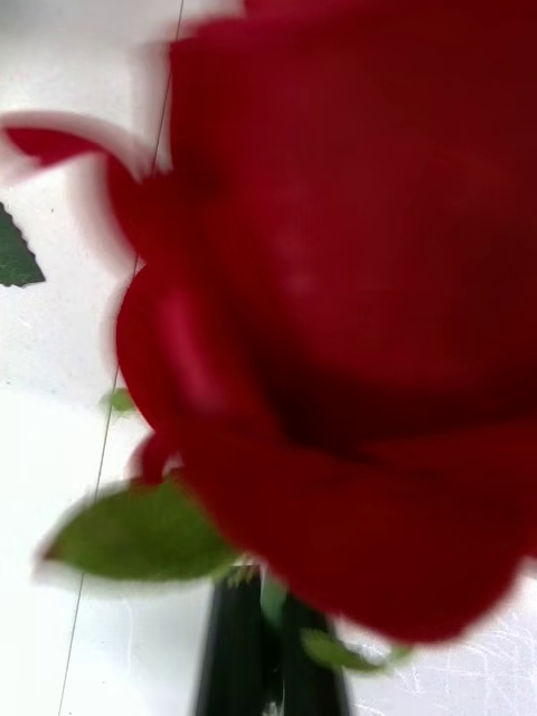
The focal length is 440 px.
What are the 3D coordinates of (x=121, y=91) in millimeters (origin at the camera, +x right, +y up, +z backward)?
(-27, 51, -82)

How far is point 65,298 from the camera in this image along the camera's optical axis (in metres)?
0.097

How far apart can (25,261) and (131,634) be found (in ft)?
0.355

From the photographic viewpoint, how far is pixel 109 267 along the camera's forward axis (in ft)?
0.307

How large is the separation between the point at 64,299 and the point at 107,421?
0.030m

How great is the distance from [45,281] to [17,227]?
0.012m

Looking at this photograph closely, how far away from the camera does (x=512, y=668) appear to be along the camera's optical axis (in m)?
0.118

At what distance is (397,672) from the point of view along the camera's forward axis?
0.123 m

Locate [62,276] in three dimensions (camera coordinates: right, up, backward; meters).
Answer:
(-0.044, 0.018, -0.095)

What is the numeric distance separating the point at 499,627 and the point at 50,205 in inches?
5.86

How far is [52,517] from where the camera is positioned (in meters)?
0.117

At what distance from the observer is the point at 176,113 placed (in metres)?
0.086

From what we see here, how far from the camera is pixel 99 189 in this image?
0.290 feet

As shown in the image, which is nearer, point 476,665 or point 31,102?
point 31,102

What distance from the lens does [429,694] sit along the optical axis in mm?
124

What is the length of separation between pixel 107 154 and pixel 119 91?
0.038 ft

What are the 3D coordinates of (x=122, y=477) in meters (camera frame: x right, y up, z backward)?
(-0.035, -0.030, -0.110)

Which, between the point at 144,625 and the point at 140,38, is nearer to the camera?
the point at 140,38

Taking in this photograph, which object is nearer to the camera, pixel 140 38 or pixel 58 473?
pixel 140 38

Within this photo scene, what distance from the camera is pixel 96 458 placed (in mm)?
109
